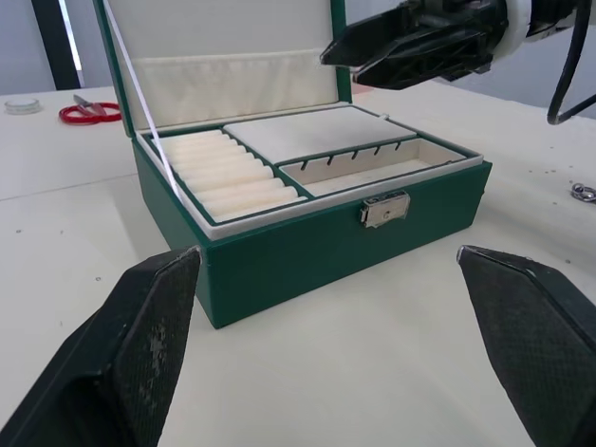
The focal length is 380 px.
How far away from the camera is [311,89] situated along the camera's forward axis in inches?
15.63

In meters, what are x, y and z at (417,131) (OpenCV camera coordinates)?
(0.106, -0.082, 0.332)

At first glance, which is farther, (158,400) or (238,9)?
(238,9)

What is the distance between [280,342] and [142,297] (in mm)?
143

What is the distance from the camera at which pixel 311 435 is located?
15.8 cm

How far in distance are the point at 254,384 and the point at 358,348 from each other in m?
0.06

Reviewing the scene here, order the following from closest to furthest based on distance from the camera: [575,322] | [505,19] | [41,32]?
[575,322], [505,19], [41,32]

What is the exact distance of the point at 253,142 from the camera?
293mm

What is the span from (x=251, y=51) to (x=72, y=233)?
0.23m

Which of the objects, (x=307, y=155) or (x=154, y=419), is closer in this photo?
(x=154, y=419)

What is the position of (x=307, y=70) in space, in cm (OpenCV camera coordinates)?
(0.9, -16.0, 38.9)

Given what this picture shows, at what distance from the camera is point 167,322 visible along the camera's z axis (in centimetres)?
7.6

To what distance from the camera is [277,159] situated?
0.871ft

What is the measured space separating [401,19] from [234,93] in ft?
0.54

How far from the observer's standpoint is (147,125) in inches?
12.57

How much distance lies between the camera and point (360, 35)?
0.28 meters

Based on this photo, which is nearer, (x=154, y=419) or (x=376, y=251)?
(x=154, y=419)

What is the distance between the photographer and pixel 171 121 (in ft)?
1.08

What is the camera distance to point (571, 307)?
64 mm

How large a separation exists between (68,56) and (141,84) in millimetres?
980

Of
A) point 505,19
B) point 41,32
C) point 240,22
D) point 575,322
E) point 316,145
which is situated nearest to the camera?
point 575,322

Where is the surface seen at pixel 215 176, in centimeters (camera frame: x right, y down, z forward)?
(-5.4, -3.1, 24.5)

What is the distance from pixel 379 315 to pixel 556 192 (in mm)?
270
